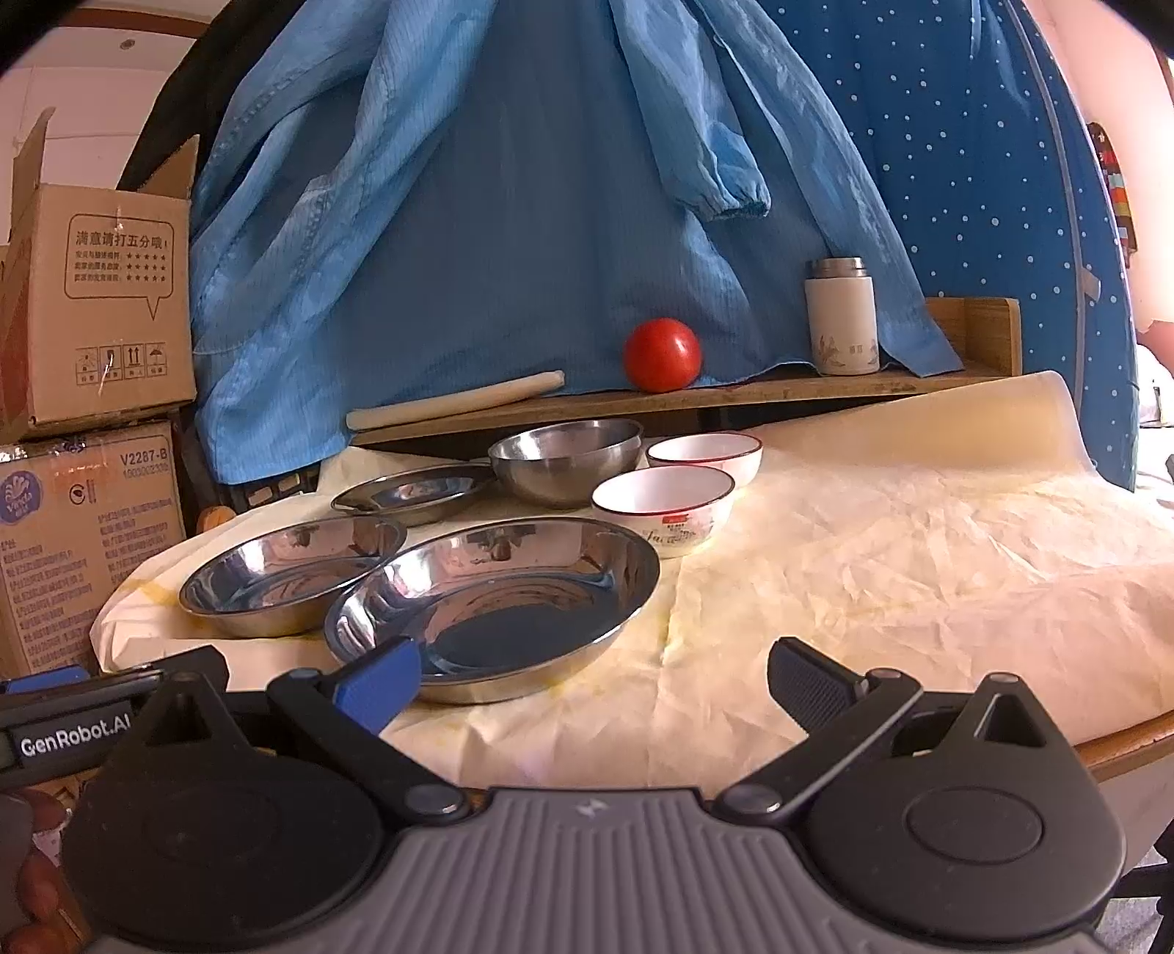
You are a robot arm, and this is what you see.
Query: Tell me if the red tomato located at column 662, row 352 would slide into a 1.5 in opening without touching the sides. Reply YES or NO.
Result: NO
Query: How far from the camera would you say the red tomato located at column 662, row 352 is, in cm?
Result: around 45.8 cm
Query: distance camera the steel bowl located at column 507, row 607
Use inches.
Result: around 10.6 in
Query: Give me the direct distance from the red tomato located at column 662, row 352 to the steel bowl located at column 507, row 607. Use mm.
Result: around 285 mm
